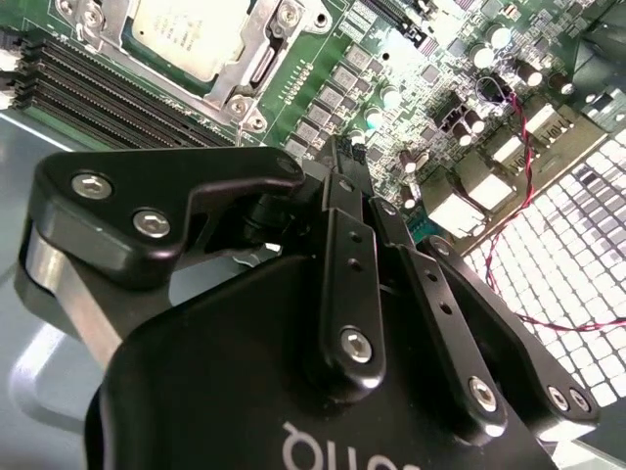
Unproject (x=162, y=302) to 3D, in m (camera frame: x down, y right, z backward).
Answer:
(0.013, -0.029, -0.076)

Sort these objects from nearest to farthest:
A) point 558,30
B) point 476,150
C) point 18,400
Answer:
point 18,400 < point 558,30 < point 476,150

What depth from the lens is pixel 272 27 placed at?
0.17 m

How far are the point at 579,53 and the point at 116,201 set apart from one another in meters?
0.20

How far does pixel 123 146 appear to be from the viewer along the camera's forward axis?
0.20 meters

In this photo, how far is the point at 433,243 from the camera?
13.1 cm

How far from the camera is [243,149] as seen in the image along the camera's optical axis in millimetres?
114

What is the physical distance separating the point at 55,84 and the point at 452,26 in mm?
183

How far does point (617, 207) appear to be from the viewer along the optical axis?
0.14 meters

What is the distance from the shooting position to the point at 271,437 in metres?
0.06

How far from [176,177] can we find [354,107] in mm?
124

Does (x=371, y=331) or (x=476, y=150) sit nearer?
(x=371, y=331)

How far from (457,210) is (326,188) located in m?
0.09

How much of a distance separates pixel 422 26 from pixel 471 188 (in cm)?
7.5

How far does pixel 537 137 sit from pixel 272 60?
0.13 m

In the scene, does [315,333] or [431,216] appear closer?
[315,333]

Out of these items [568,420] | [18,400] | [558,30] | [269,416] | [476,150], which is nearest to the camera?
[269,416]

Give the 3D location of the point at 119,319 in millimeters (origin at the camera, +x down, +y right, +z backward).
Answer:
(15, -34, -69)

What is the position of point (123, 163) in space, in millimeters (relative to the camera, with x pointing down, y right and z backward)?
(-15, -41, -84)

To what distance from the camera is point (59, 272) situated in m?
0.07

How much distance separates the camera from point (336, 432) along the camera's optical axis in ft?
0.20

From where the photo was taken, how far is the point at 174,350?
60 millimetres

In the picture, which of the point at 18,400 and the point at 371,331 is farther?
the point at 18,400
